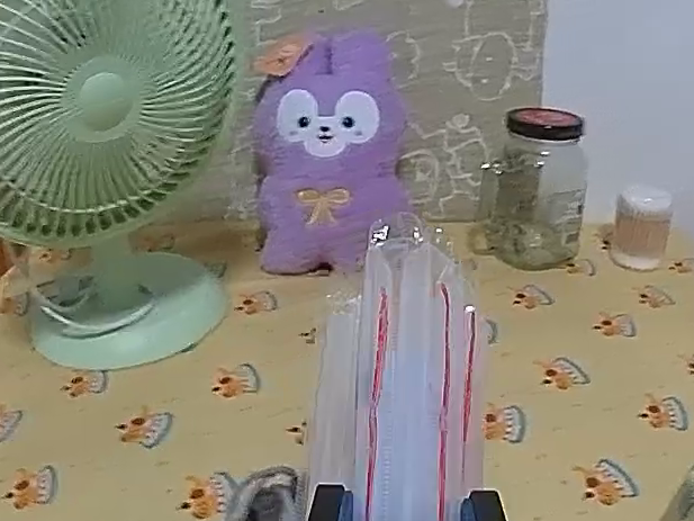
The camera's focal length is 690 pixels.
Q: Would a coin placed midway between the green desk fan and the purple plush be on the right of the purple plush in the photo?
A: No
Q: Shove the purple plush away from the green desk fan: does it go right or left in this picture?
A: Right
